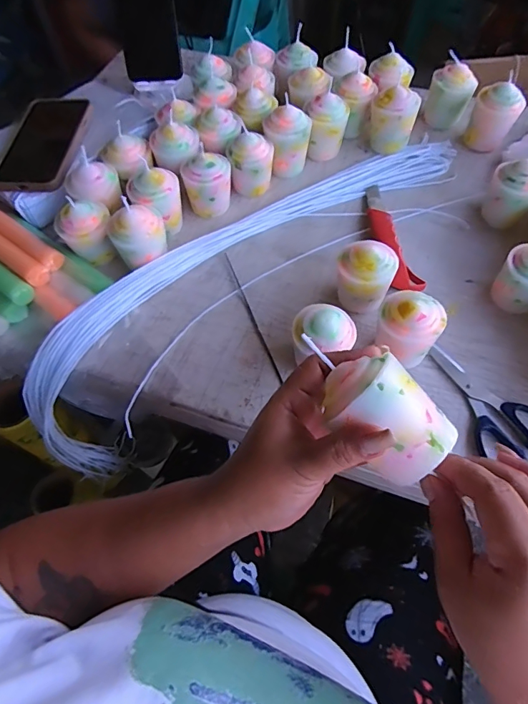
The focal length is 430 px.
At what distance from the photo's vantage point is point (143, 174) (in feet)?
1.529

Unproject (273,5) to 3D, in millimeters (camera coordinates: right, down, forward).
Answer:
(28, -1007, 1239)

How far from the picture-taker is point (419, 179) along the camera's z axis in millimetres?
552

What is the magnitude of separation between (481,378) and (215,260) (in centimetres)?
30.4

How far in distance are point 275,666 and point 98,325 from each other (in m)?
0.328

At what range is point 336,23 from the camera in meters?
1.610

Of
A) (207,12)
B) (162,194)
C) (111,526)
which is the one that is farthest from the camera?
(207,12)

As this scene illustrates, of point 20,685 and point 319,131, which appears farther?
point 319,131

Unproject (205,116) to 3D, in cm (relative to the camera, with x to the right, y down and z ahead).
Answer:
(-7.1, -28.5, 51.7)

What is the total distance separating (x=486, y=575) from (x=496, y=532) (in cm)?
2.2

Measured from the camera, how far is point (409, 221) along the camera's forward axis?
511 mm

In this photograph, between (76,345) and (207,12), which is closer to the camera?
(76,345)

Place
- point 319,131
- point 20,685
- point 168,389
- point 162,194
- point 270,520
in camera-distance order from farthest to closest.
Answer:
point 319,131 → point 162,194 → point 168,389 → point 270,520 → point 20,685

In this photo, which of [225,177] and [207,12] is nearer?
[225,177]

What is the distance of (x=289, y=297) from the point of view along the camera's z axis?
0.468 metres

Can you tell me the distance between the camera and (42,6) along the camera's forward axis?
1107 millimetres

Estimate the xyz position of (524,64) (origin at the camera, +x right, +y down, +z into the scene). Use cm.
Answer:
(47.5, -52.5, 77.9)

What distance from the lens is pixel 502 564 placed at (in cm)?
19.7

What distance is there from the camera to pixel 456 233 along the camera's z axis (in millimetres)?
504

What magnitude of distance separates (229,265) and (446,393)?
0.876ft

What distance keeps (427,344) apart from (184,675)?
0.303 metres

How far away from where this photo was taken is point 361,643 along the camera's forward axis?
1.365 ft

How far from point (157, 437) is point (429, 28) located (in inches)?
64.77
